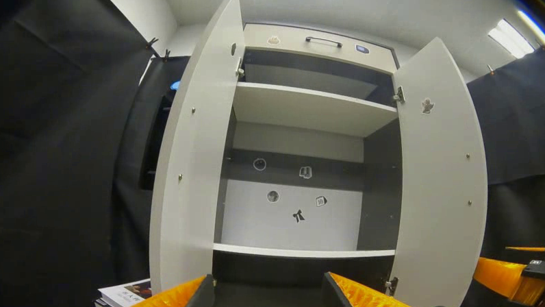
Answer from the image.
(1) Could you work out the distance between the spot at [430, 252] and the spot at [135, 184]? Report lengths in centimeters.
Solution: About 99.6 cm, straight-line.
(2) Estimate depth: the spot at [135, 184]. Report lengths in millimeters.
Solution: It's roughly 764 mm from the lens.
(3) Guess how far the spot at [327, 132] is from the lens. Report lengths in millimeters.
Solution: Close to 733 mm.
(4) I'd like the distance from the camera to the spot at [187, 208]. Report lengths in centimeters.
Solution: The camera is 26.3 cm from the spot at [187, 208].
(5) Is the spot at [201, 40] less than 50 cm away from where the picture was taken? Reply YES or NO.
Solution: YES
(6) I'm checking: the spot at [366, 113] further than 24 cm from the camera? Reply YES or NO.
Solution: YES
